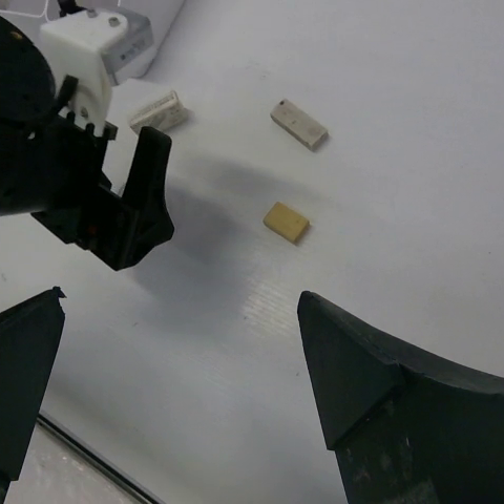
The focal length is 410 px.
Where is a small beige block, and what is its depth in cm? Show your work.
Pixel: (287, 223)
Opposite edges: (270, 212), (303, 233)
Span in the image = √((303 − 270)² + (233 − 212)²) = 39 px
Actual span ≈ 3.2 cm
Depth = focal length × actual span ÷ span in the image = 410 × 3.2 ÷ 39 = 33.6 cm
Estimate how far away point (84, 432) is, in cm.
35.5
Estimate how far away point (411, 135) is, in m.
0.340
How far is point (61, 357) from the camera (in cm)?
38.3
